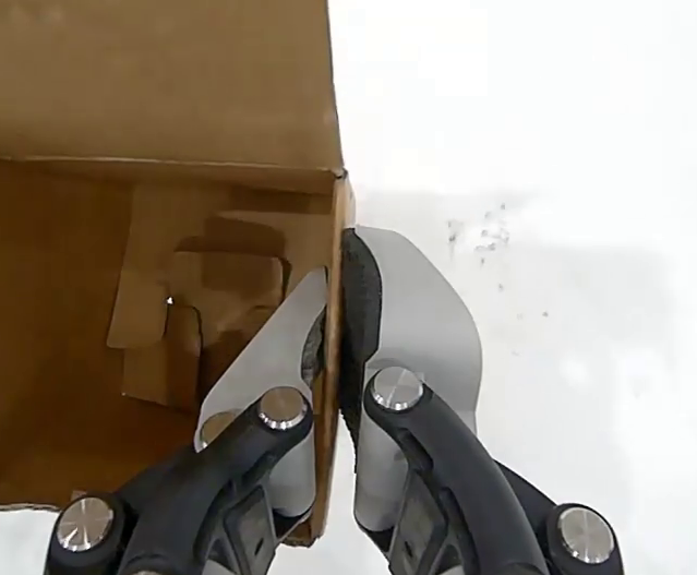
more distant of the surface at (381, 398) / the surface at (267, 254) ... The surface at (267, 254).
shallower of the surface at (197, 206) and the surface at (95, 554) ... The surface at (95, 554).
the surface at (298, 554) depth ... 21 centimeters.
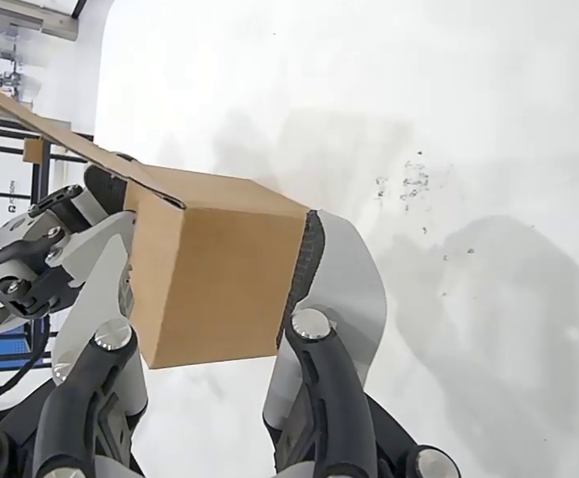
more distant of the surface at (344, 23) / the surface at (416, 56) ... The surface at (344, 23).
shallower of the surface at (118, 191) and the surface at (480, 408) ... The surface at (480, 408).
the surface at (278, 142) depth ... 23 centimeters.
